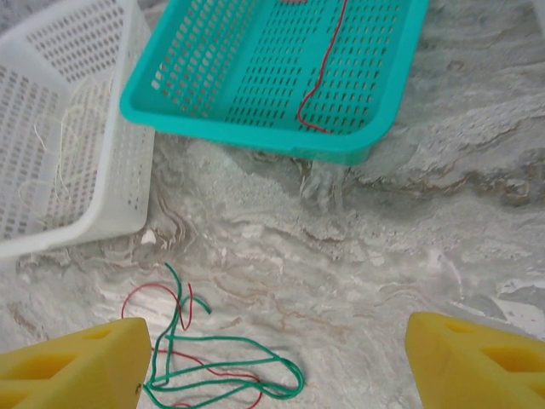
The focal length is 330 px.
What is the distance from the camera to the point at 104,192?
0.289 m

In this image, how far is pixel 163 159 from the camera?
1.388 ft

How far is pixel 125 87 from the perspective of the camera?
1.076 ft

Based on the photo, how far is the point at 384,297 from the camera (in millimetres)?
277

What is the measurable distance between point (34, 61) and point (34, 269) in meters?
0.312

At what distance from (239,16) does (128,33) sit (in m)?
0.140

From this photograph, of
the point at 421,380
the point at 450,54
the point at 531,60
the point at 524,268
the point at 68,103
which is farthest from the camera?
the point at 68,103

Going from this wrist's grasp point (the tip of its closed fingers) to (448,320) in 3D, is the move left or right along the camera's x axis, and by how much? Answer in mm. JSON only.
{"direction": "right", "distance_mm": 43}

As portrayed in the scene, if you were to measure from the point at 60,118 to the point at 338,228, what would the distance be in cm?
47.6

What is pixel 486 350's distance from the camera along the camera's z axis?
2.75 inches

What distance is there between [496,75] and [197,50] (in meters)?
0.308

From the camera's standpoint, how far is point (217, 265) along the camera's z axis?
1.126 ft

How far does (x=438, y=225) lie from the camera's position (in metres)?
0.281

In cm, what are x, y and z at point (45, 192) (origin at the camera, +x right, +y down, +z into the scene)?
(-32.7, -1.8, 47.3)

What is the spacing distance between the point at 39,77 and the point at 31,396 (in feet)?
1.967

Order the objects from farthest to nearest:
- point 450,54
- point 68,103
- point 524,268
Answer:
point 68,103 → point 450,54 → point 524,268

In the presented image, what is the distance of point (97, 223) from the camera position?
0.951ft

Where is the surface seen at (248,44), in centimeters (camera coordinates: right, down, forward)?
(-3.3, -21.0, 43.3)

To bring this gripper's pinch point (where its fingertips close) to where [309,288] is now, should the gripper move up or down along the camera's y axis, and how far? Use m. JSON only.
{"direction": "down", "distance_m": 0.040}

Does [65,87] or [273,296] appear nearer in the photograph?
[273,296]

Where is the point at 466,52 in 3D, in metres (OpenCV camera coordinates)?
(0.190, -0.151, 0.326)

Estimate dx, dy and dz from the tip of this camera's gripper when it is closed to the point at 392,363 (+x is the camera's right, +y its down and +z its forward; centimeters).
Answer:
(9.2, 8.9, 16.5)

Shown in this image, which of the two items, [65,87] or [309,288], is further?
[65,87]

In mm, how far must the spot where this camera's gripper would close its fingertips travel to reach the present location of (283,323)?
218

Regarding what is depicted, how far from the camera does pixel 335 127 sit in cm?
34.4

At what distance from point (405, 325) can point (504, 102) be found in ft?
0.710

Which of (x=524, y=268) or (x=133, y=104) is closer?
(x=524, y=268)
